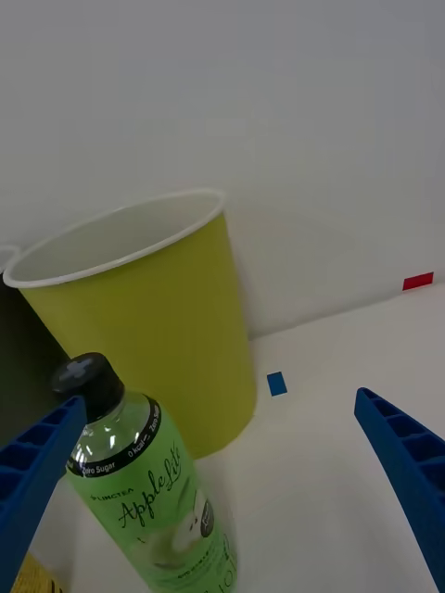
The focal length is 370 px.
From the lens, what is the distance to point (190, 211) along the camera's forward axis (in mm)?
381

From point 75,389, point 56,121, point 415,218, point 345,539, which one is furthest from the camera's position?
point 415,218

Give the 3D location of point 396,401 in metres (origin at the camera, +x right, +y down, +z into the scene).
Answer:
(0.175, 0.105, 0.362)

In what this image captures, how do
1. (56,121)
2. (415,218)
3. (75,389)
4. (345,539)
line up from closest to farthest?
(75,389), (345,539), (56,121), (415,218)

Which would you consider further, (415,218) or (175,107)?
(415,218)

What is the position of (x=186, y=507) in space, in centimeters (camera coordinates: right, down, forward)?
(-2.0, 12.1, 20.8)

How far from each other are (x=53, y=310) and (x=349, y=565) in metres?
0.28

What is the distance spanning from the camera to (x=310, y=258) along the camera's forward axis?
0.47 meters

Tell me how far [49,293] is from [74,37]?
248 millimetres

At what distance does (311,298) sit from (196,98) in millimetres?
287

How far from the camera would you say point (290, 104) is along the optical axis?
379 mm

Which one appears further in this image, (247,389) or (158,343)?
(247,389)

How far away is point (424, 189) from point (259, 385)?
31.5 centimetres

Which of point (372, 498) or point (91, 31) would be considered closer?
point (372, 498)

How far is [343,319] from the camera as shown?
1.647ft

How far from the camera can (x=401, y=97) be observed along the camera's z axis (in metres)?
0.39

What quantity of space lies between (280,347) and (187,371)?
0.20 m

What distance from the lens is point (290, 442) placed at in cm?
35.6

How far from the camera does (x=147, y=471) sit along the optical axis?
0.605 feet

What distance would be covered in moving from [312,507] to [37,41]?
1.555ft

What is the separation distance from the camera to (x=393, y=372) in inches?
15.58

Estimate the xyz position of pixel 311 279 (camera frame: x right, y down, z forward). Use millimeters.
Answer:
(120, -24, 487)

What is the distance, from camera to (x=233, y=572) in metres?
0.26
